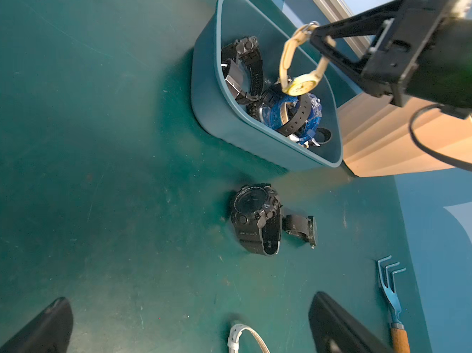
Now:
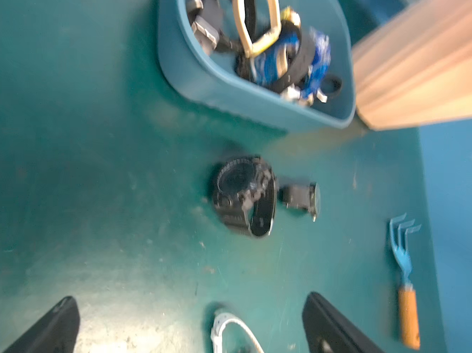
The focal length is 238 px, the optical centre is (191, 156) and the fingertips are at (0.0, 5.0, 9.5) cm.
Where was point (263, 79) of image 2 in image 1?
[269, 126]
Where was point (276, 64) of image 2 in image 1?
[279, 116]
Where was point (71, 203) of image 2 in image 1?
[122, 207]
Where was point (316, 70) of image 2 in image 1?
[311, 123]
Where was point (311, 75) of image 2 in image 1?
[307, 127]
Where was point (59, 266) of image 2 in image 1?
[109, 259]
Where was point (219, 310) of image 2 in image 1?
[234, 322]
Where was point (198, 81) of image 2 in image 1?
[224, 120]
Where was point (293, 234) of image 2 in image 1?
[295, 260]
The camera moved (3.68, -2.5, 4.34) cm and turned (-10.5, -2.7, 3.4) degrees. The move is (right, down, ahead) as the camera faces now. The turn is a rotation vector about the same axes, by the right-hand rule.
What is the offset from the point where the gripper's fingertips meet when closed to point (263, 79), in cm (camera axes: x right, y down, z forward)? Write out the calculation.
Match in image 1: (269, 126)
Lens distortion: small
With the camera's turn undone = (269, 126) rotated by (10.5, 2.7, -3.4) degrees = (282, 74)
Parallax in x = 282 - 263 = 19 px
Pixels from centre = 282 - 191 = 91 px
Depth = (focal length * move right - pixels from centre * move ahead) / parallax = (238 * 3.68 - 91 * 4.34) / 19 = (875.84 - 394.94) / 19 = 480.9 / 19 = 25.3 cm
Right of the camera ≈ 7.7 cm
Down from the camera ≈ -7.7 cm
Offset = (right, down, depth) - fingertips = (7.7, -7.7, 25.3) - (0.0, 5.0, 9.5) = (7.7, -12.7, 15.8) cm
Would closing now pinch that exact spot? no
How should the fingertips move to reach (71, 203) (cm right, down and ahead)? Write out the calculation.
Match in image 1: (122, 207)
Lens distortion: small
With the camera's turn undone = (122, 207) rotated by (10.5, 2.7, -3.4) degrees = (137, 166)
Parallax in x = 137 - 71 = 66 px
Pixels from centre = 137 - 191 = -54 px
Depth = (focal length * move right - pixels from centre * move ahead) / parallax = (238 * 3.68 - (-54) * 4.34) / 66 = (875.84 - (-234.36)) / 66 = 1110.2 / 66 = 16.8 cm
Right of the camera ≈ -8.5 cm
Down from the camera ≈ 3.1 cm
Offset = (right, down, depth) - fingertips = (-8.5, 3.1, 16.8) - (0.0, 5.0, 9.5) = (-8.5, -1.9, 7.3) cm
Would closing now pinch that exact spot? no
